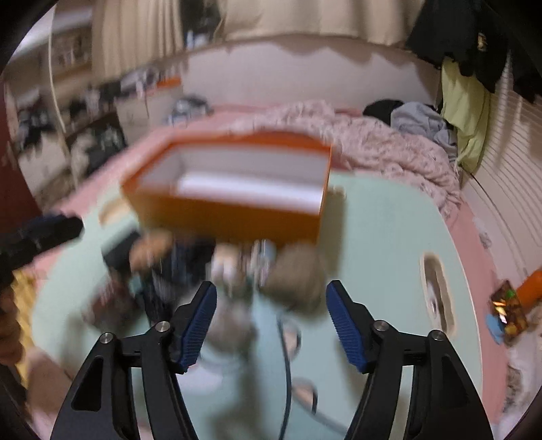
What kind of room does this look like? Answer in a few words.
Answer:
A lived-in bedroom
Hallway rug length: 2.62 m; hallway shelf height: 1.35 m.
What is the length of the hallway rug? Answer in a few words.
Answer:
2.62 m
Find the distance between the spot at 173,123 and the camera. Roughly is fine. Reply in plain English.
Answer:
The spot at 173,123 sits about 121 cm away.
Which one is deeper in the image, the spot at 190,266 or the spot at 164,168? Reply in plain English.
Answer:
It would be the spot at 164,168.
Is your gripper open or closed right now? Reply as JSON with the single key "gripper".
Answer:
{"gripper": "open"}
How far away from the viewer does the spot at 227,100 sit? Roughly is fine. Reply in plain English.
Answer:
Roughly 131 cm.
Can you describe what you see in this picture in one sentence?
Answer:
Two black gripper fingers reach toward a blurry pile of small rolled-up items beside an open orange-brown box on a pale green board, with a bed and rumpled fabric behind it.
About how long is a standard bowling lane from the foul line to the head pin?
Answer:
A standard bowling lane is about 18.3 metres (60 feet) from the foul line to the head pin.
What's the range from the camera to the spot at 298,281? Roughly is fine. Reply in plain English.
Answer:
14 cm, roughly.
